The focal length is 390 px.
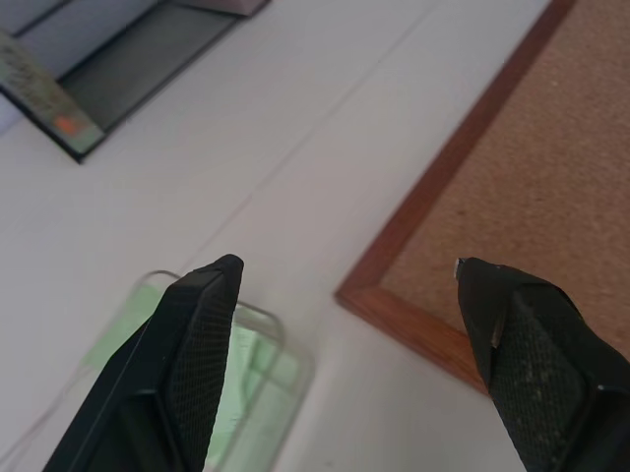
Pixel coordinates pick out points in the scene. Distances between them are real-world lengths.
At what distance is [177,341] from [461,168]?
228mm

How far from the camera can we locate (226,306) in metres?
0.09

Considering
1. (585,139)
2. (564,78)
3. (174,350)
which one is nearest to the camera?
(174,350)

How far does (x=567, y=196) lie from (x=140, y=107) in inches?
16.09

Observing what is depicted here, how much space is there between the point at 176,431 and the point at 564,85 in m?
0.31

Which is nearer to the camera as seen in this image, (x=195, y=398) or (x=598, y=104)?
(x=195, y=398)

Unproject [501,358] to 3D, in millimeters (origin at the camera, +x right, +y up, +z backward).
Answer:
(37, -24, -78)

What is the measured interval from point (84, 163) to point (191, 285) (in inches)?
15.42

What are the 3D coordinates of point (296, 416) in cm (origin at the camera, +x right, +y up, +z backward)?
(-1.0, -9.4, -20.3)

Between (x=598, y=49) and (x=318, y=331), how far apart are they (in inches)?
10.80

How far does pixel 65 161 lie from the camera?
40.6cm

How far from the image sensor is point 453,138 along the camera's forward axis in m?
0.27

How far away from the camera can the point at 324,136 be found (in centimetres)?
31.6

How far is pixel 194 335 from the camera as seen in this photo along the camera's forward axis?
67mm

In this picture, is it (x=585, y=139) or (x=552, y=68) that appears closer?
(x=585, y=139)

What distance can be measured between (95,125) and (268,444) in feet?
1.20

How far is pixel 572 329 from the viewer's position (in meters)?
0.06

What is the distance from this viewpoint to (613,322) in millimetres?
179

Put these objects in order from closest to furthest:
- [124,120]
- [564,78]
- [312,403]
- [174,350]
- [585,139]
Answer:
[174,350] < [312,403] < [585,139] < [564,78] < [124,120]

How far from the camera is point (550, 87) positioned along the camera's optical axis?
0.26 metres

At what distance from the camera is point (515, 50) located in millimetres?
303

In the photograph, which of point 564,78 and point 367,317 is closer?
point 367,317

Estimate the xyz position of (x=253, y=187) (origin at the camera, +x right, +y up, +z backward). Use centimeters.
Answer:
(-5.0, 4.0, -30.9)
